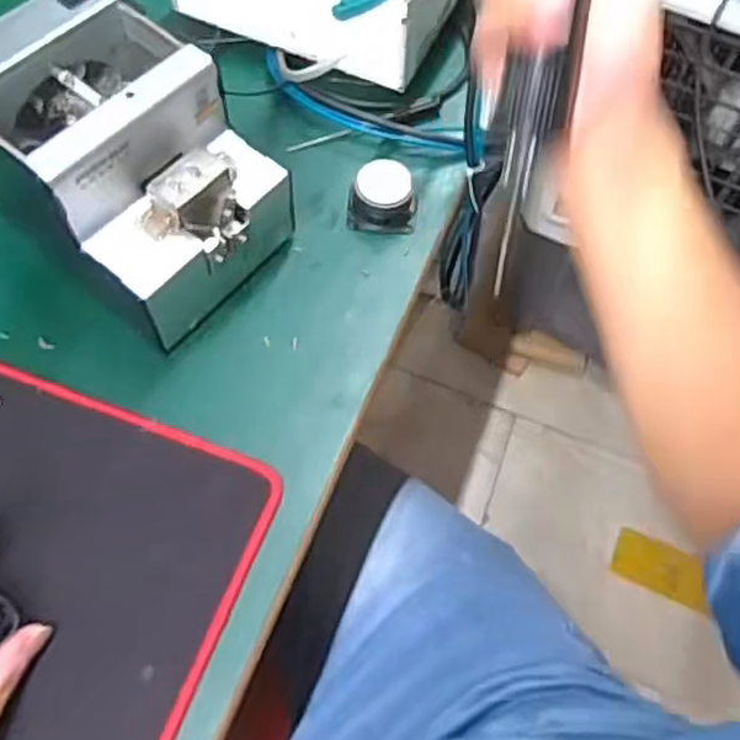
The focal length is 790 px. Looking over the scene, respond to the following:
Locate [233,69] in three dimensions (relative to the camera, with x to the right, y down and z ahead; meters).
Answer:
(-0.120, -0.260, 0.653)

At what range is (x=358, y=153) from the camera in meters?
0.617

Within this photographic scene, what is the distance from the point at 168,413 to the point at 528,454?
0.838m

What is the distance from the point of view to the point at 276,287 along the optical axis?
562mm

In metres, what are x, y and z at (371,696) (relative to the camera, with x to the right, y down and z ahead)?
(0.003, 0.216, 0.608)

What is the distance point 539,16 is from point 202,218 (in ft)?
0.831

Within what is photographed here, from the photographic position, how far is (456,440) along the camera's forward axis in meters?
1.288

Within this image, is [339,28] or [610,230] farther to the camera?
[339,28]

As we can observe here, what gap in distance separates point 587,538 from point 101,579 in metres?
0.902

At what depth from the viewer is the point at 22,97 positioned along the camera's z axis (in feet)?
1.555

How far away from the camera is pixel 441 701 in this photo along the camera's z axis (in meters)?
0.591

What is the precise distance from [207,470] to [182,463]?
16mm

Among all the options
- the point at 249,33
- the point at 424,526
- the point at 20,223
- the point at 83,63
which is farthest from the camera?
the point at 424,526

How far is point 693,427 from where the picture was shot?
0.395 metres

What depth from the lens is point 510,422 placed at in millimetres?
1285

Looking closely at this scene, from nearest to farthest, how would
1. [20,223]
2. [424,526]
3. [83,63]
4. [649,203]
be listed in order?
[649,203] < [83,63] < [20,223] < [424,526]

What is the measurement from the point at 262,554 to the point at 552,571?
83.8cm

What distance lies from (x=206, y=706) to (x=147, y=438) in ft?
0.484

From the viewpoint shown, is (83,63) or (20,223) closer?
(83,63)

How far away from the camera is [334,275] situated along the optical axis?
1.846 feet

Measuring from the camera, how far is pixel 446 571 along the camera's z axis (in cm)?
65.4

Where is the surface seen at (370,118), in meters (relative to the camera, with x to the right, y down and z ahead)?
(-0.001, -0.204, 0.615)

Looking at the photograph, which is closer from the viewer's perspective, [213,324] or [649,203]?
[649,203]
